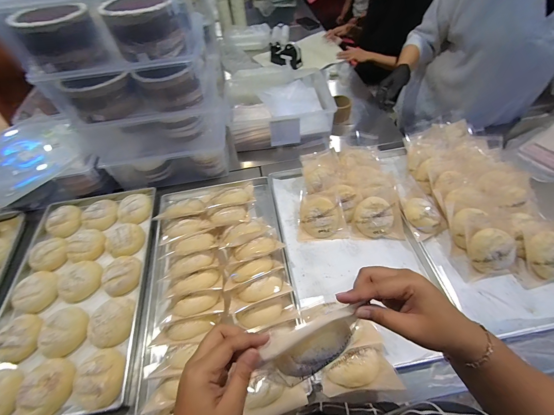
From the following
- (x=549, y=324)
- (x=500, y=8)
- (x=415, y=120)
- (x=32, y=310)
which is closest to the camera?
(x=549, y=324)

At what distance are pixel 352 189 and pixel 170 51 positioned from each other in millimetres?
534

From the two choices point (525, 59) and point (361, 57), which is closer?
point (525, 59)

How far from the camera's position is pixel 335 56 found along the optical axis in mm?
1306

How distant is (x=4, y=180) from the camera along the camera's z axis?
704 millimetres

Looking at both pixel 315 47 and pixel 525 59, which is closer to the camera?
pixel 525 59

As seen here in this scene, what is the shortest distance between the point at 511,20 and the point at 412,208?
0.563m

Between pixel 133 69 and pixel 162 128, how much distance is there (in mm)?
184

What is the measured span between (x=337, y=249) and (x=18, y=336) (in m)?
0.737

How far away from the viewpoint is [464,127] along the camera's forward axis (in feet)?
2.640

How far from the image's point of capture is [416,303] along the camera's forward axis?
10.02 inches

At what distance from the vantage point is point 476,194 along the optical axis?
64.5 centimetres

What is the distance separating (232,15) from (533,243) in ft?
5.347

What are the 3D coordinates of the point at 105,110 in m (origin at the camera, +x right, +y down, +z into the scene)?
(-0.410, -0.233, 0.633)

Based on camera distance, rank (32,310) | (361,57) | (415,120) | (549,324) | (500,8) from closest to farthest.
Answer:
1. (549,324)
2. (32,310)
3. (500,8)
4. (415,120)
5. (361,57)

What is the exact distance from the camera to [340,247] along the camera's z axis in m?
0.677

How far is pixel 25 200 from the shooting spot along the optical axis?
82.5 centimetres

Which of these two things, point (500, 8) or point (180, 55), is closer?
point (180, 55)

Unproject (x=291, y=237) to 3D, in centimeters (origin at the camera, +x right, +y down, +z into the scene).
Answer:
(3.8, 8.0, 70.5)

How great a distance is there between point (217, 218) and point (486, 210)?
2.209 ft

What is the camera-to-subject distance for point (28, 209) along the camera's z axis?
2.746 ft

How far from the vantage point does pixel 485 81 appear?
0.799 metres

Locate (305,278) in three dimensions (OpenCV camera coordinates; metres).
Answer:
(0.070, 0.172, 0.635)
